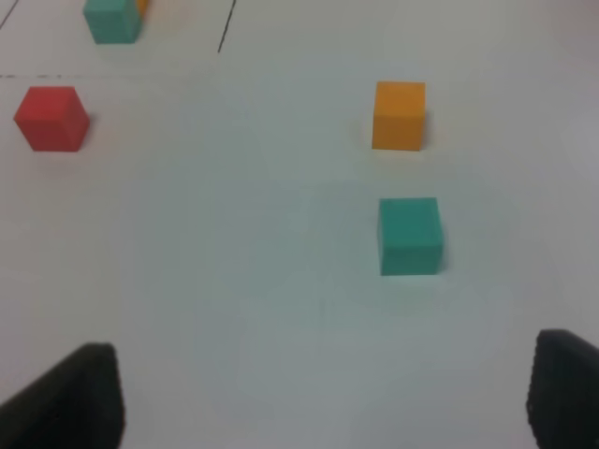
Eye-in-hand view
To slide the teal cube seen at 410,233 away from the centre of the photo, which side of it should I push, left or right?
Left.
To bring the orange block seen at 400,105 to the middle of the view, should the viewport pan left or right?
Right.
For the shortest reach from an image edge to the teal cube seen at 410,233, should the arm enter from the left or right edge?
Right.
Scanning this photo from top to bottom, which of the orange block seen at 400,105 or the teal cube seen at 410,233 do you reach last?
The teal cube.
Were the photo printed and hung upside down on a wall, which of the teal cube seen at 410,233 or the orange block seen at 400,105 would be seen nearer the ceiling?
The teal cube.
